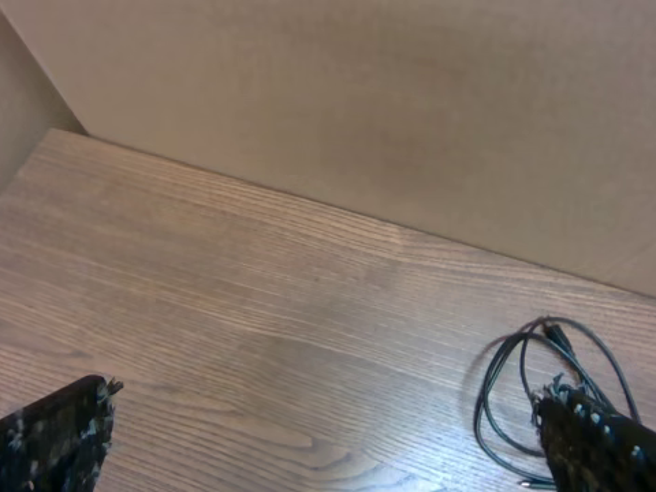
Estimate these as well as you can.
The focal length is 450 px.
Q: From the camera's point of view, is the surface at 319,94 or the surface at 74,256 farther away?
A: surface at 74,256
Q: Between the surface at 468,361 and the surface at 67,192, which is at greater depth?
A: surface at 67,192
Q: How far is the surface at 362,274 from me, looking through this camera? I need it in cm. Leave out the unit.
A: 50.8
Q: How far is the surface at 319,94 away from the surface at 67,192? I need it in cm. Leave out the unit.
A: 37.5
